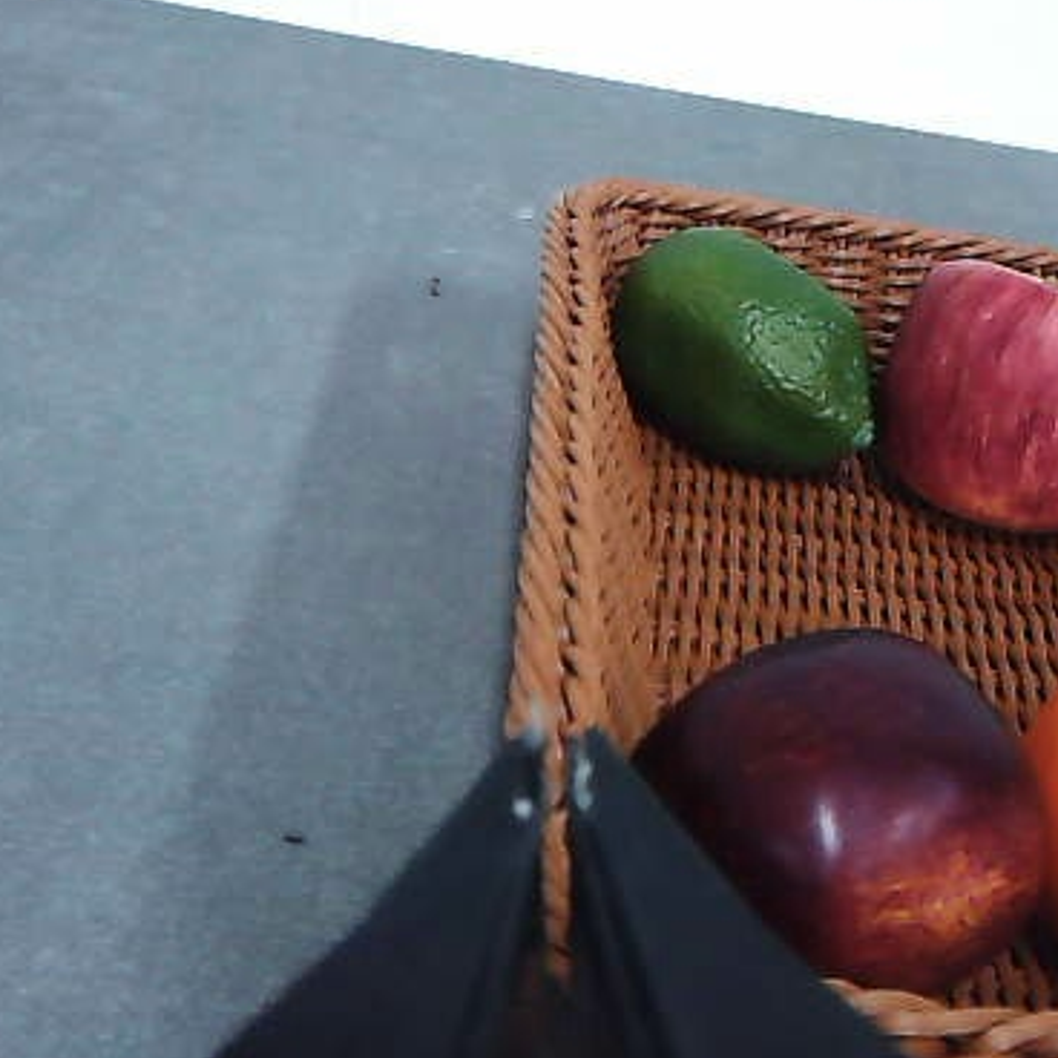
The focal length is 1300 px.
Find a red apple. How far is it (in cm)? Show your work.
Position in the image: (1022, 380)
Opposite edges: (991, 525), (1044, 284)
Size in pixels = √((1044 − 991)² + (525 − 284)²) = 247 px
True size ≈ 6.4 cm
Distance = focal length × true size / size in pixels = 1300 × 6.4 / 247 = 33.7 cm
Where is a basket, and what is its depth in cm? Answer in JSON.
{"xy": [668, 562], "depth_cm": 33.1}
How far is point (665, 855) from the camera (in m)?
0.100
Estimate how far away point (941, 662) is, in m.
0.226
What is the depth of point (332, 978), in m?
0.083
